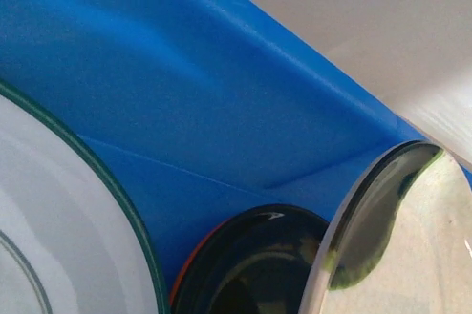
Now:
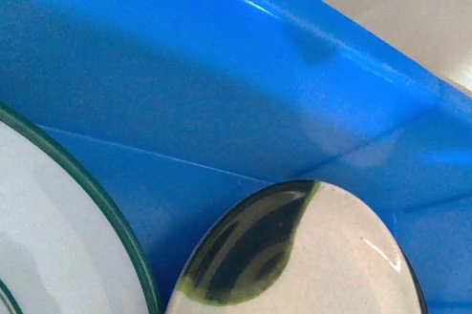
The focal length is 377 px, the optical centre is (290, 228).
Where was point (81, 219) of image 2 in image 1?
[107, 215]
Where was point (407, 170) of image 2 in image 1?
hidden
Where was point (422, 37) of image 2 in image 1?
[377, 77]
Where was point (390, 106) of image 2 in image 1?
[361, 138]
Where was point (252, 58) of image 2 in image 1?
[263, 94]
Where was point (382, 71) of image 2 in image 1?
[360, 111]
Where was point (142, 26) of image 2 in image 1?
[183, 63]
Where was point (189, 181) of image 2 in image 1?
[184, 189]
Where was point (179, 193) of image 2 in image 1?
[175, 198]
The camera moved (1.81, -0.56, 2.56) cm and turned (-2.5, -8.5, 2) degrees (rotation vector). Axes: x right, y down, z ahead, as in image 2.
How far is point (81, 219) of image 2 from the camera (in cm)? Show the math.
Match in image 1: (107, 215)
Lens distortion: small
Without the rotation = (107, 215) rotated by (2.5, 8.5, -2) degrees = (171, 205)
Parallax in x = 171 − 81 = 90 px
Pixels from centre = 171 − 290 = -119 px
Depth = (focal length × move right − pixels from centre × move ahead) / parallax = (377 × 1.81 − (-119) × 2.56) / 90 = (682.37 − (-304.64)) / 90 = 987.01 / 90 = 11.0 cm
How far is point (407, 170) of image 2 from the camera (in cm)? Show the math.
Match in image 1: hidden, so can't triangulate
Estimated depth ≈ 17.3 cm
